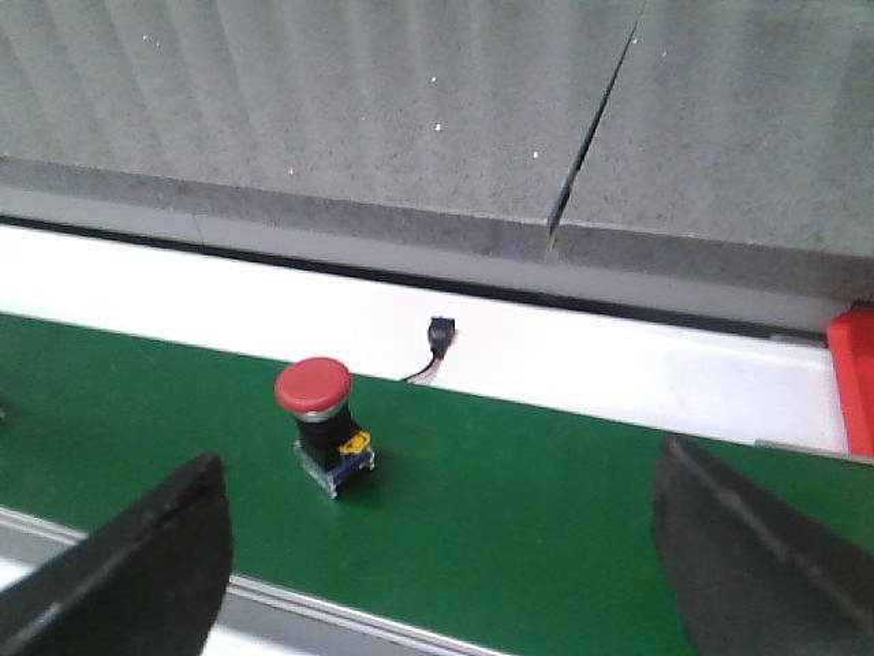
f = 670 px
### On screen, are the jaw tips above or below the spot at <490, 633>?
Above.

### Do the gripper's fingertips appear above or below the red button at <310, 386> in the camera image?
Below.

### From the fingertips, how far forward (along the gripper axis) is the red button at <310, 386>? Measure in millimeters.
Approx. 189 millimeters.

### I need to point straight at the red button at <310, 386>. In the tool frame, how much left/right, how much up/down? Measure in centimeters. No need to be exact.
6 centimeters left; 7 centimeters down.

